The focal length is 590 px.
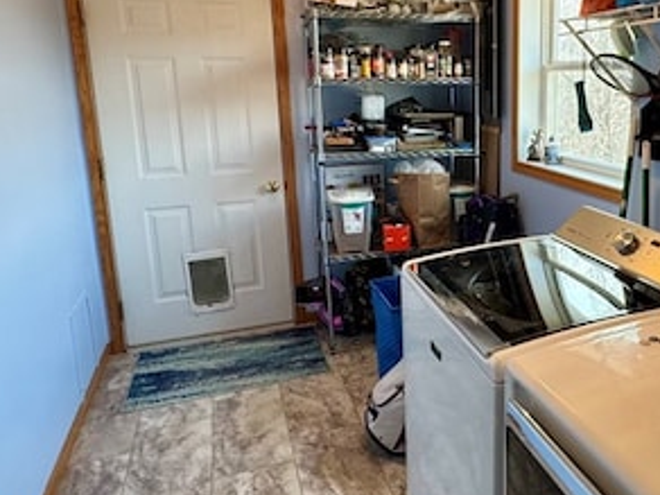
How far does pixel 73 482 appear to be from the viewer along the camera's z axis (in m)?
2.48

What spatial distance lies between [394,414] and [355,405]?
0.45m

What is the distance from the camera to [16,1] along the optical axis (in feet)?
8.02

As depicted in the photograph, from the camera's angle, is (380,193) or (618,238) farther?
(380,193)

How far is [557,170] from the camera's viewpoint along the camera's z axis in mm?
2429

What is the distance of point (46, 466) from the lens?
2.39 m

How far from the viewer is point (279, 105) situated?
3.28 meters

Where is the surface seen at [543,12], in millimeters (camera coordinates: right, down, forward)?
(1009, -1114, 2557)

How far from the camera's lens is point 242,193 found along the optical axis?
11.1 ft

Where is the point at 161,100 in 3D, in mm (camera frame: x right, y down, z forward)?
(-799, -760, 3223)

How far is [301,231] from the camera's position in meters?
3.49

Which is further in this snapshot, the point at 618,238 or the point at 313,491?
the point at 313,491

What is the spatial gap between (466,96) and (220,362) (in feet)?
6.32

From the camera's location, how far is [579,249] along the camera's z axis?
5.13 ft

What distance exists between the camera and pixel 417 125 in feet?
10.3

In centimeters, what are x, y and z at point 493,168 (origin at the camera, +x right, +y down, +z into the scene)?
(88, -42, 300)

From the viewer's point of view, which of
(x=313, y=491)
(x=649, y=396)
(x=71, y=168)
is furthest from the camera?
(x=71, y=168)

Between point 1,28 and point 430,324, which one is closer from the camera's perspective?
point 430,324

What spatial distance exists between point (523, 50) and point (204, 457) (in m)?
2.19

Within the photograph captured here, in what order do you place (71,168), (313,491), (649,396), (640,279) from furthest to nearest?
1. (71,168)
2. (313,491)
3. (640,279)
4. (649,396)

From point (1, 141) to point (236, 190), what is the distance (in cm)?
132

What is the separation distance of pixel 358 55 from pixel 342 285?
1.23 metres

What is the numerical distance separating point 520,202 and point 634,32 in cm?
127
